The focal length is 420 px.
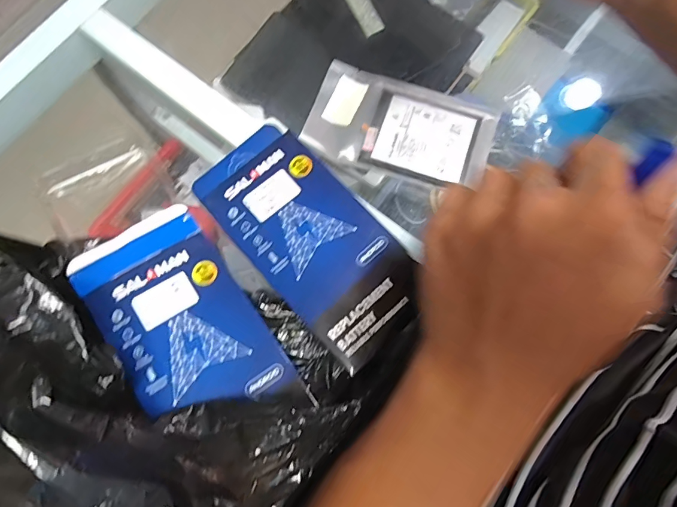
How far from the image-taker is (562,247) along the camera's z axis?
0.495ft

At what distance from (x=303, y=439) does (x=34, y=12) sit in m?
1.99

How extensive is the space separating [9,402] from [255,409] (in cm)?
11.5

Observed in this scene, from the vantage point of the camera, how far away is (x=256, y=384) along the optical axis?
25.8 cm

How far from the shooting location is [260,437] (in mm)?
228

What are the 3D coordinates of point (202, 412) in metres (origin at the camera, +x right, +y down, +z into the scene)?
(-0.079, 0.092, 0.239)

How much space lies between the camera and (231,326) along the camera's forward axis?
266 mm

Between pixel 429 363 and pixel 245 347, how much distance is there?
0.427 feet

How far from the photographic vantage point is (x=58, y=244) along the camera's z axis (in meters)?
0.28

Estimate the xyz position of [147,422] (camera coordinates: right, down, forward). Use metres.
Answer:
(-0.103, 0.091, 0.223)

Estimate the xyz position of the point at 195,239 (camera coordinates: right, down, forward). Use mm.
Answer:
(-98, -10, 283)

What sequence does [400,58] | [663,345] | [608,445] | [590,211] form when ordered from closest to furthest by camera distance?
[590,211] → [608,445] → [663,345] → [400,58]

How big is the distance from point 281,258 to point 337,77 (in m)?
0.15

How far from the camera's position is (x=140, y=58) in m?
0.34

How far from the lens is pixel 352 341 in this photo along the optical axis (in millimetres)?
273

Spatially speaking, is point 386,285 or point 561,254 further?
point 386,285

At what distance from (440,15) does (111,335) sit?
0.54 metres

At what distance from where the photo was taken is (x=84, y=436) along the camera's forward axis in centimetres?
19.1

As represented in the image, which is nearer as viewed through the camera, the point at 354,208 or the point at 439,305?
the point at 439,305

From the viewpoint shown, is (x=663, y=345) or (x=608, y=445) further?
(x=663, y=345)

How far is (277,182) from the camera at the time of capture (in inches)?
11.69

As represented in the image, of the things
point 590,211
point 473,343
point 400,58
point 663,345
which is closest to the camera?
point 590,211

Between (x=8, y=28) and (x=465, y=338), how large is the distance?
201.7 cm
